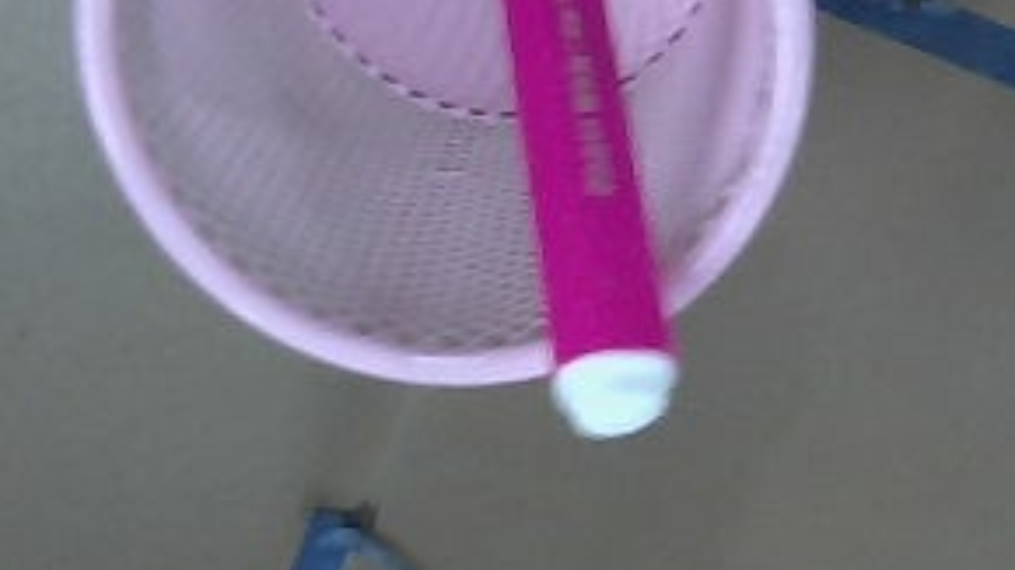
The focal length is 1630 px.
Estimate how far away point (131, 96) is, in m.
0.204
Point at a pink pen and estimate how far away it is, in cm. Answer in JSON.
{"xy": [596, 260], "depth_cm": 19.8}
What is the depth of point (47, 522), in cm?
34.3
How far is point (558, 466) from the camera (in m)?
0.338
